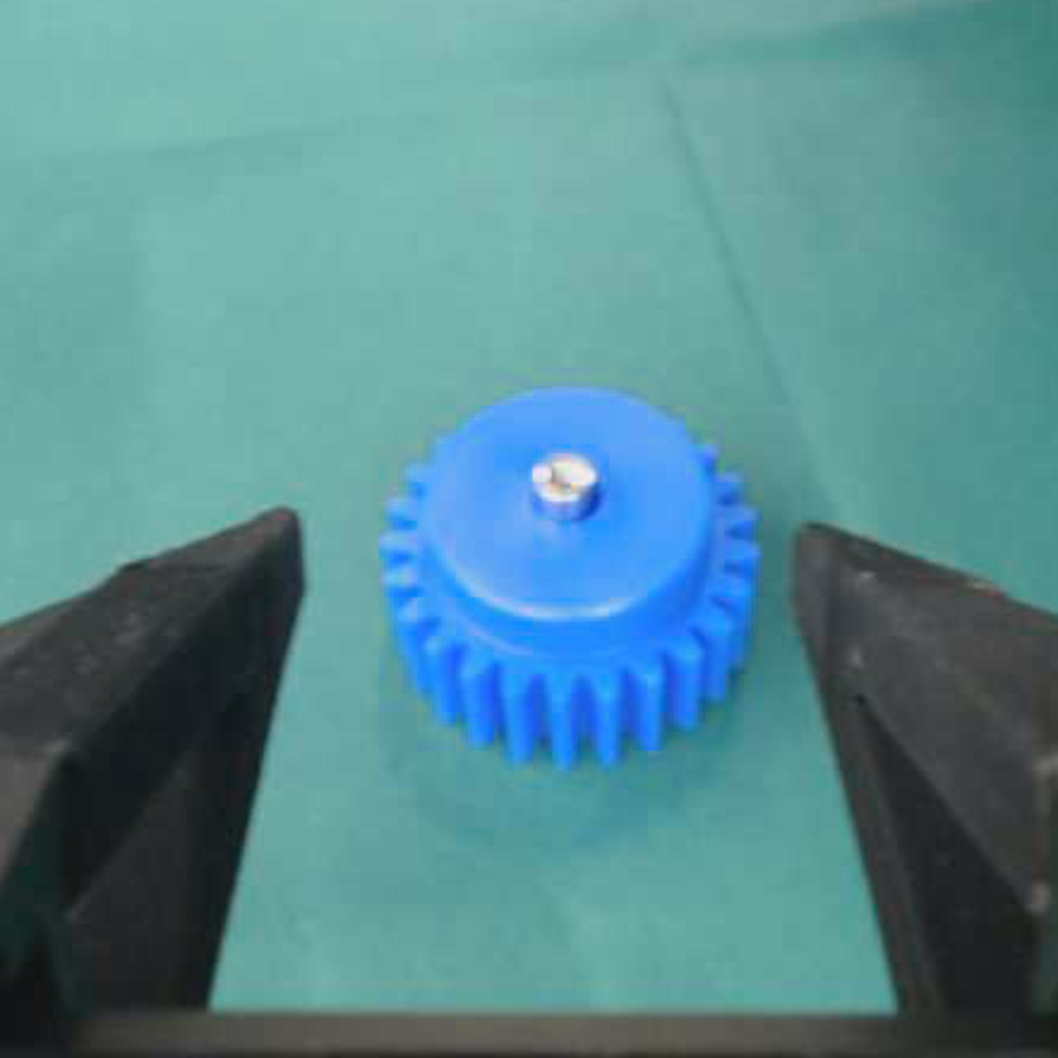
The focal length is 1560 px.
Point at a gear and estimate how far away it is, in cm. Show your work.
Pixel: (567, 552)
Edge pixels: (569, 389), (569, 764)
Apparent size = 764 − 389 = 375 px
True size ≈ 7.9 cm
Depth = focal length × true size / apparent size = 1560 × 7.9 / 375 = 32.9 cm
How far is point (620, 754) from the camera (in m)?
0.33
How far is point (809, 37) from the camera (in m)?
0.47
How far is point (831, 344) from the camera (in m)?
0.40
